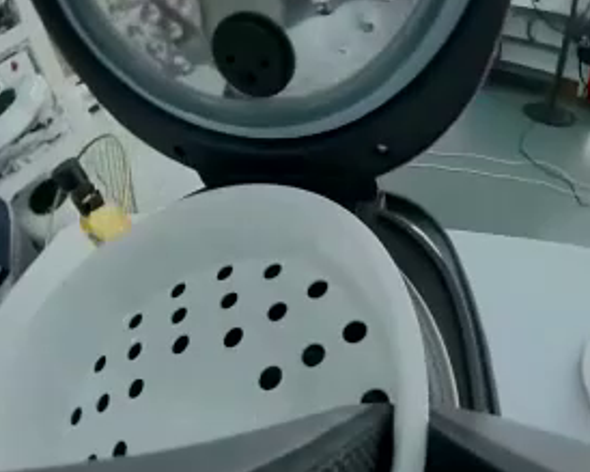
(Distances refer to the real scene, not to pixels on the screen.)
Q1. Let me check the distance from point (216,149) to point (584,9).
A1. 3.07 m

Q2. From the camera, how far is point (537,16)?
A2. Looks like 1.95 m.

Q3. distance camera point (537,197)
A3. Approximately 1.37 m.

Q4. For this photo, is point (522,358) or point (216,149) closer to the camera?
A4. That would be point (216,149).

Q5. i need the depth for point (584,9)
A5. Depth: 1.55 m.

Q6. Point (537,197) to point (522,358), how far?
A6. roughly 1.55 m

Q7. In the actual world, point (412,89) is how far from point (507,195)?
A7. I get 1.67 m.

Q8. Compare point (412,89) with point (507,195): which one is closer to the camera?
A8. point (412,89)

